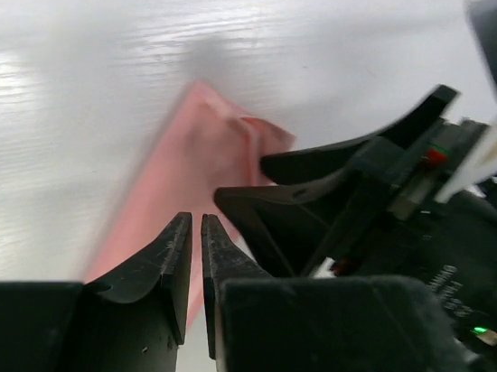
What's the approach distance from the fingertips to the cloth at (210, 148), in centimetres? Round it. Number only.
9
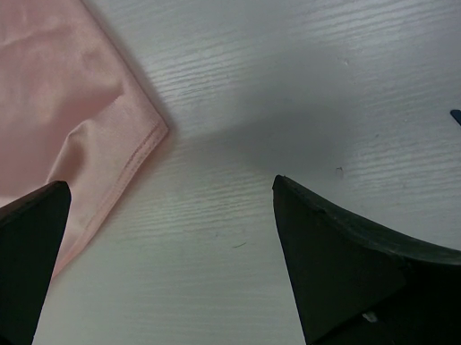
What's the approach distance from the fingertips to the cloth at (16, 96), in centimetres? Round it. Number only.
10
